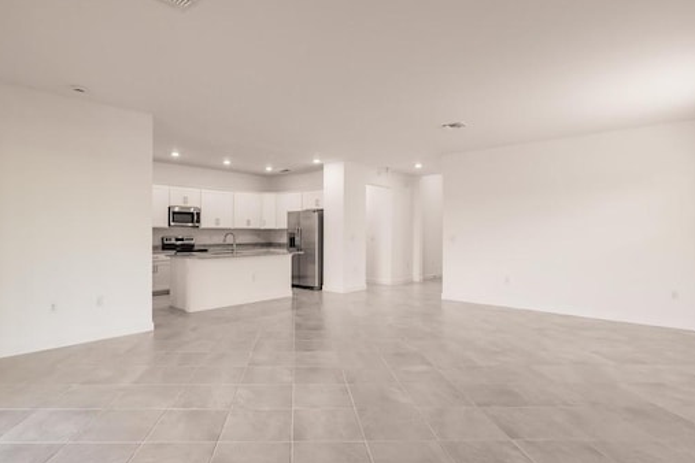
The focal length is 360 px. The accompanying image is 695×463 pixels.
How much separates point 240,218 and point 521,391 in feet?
24.0

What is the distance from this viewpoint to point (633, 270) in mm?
5581

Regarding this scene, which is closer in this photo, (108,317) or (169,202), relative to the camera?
(108,317)

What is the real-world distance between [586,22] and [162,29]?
10.2 ft

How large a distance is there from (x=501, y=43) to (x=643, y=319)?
4819mm

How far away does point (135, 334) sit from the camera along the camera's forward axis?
167 inches

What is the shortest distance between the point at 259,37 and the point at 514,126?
405 centimetres

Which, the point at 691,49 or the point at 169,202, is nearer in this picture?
the point at 691,49

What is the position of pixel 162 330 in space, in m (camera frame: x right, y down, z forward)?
(-2.46, 1.32, 4.47)

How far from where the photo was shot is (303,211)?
338 inches

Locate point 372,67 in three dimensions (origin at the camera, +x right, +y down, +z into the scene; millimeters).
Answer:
(208, -1507, 3386)

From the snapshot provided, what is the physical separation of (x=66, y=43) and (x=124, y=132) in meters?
1.63

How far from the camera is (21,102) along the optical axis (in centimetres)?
355

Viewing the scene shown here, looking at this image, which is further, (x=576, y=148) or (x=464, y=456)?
(x=576, y=148)

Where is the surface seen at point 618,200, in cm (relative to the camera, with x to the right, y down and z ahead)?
(403, -45, 571)

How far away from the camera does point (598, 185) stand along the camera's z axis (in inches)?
231

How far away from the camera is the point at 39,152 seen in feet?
12.0

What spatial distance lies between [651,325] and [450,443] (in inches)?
193

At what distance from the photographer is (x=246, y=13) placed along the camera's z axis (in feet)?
8.22

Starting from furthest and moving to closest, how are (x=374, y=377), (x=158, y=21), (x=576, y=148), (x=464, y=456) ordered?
1. (x=576, y=148)
2. (x=374, y=377)
3. (x=158, y=21)
4. (x=464, y=456)

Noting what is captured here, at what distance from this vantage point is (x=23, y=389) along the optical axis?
8.72 ft

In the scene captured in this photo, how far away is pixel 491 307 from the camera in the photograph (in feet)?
21.5

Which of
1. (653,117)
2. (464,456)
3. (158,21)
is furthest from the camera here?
(653,117)
